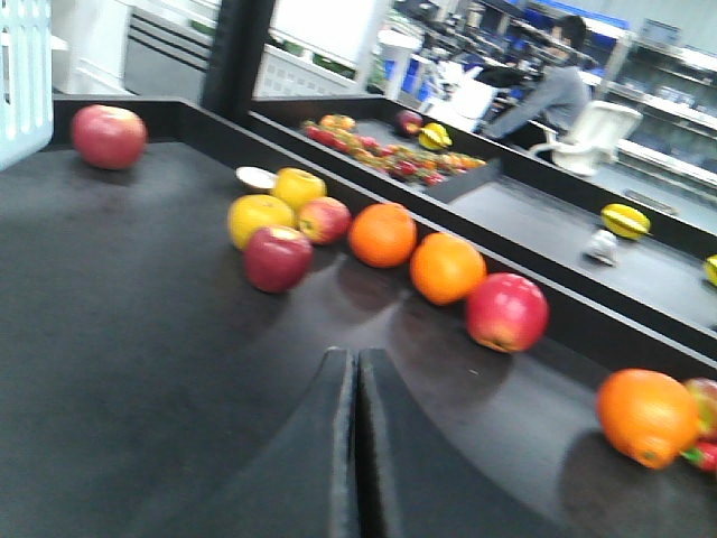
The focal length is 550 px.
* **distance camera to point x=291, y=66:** 1.768 meters
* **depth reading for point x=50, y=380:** 0.446 meters
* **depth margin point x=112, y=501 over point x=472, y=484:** 0.303 meters
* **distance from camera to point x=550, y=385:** 0.679 meters
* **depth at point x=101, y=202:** 0.733 meters
